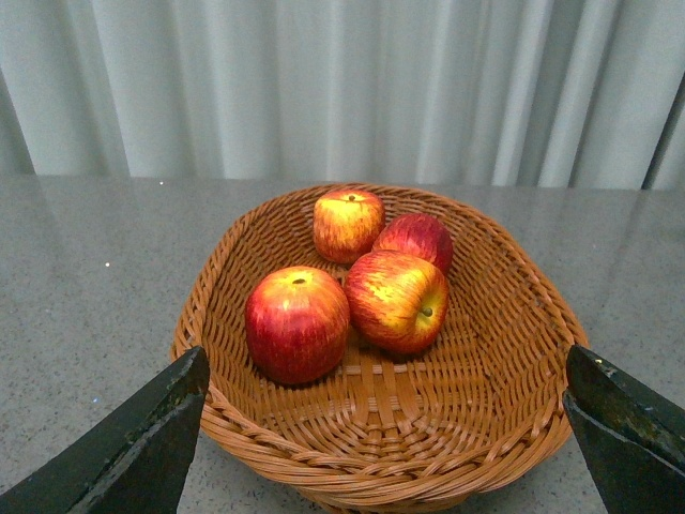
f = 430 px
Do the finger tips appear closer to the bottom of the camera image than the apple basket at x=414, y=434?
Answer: no
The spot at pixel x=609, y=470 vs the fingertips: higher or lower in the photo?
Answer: lower
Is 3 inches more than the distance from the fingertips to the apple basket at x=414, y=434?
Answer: no
